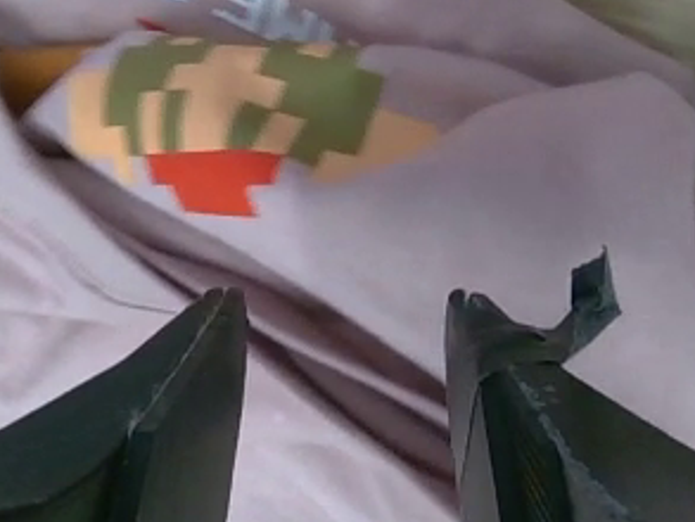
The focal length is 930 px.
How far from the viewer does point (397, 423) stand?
0.825 ft

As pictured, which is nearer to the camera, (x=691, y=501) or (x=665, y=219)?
(x=691, y=501)

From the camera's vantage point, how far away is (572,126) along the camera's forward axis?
7.11 inches

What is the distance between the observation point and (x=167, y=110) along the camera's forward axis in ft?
0.665

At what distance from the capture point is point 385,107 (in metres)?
0.188

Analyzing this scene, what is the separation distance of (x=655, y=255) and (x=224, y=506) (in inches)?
3.69

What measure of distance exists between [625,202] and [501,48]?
56 mm

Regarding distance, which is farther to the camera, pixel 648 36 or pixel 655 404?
pixel 648 36

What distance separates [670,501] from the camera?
0.072 m

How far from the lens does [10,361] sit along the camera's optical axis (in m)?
0.272

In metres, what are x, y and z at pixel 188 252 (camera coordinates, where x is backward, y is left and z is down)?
(-0.226, 0.038, -0.002)

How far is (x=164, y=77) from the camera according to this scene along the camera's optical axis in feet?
0.674

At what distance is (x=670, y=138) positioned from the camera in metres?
0.178

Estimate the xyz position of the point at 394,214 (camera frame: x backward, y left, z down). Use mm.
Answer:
(-180, -9, -9)

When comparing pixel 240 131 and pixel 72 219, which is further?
pixel 72 219

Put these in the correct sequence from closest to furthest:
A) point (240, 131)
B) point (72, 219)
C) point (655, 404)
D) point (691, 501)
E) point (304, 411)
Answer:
1. point (691, 501)
2. point (655, 404)
3. point (240, 131)
4. point (72, 219)
5. point (304, 411)

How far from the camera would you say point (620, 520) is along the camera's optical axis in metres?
0.062

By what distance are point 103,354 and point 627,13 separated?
165 mm

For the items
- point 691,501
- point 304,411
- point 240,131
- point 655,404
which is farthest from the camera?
point 304,411

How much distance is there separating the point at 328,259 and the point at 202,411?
0.081m

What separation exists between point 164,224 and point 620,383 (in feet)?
0.365

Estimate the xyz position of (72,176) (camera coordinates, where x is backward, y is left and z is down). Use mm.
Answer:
(-225, 67, -21)

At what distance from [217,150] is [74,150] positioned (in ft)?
0.150
